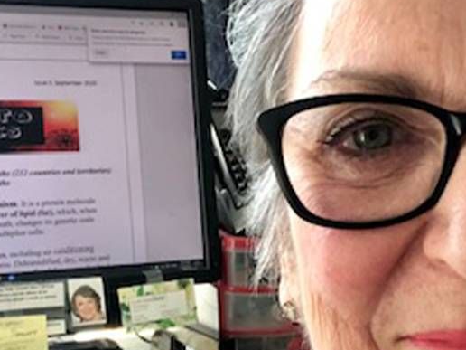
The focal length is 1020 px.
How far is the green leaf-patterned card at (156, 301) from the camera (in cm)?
139.8
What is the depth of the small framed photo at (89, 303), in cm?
135.1
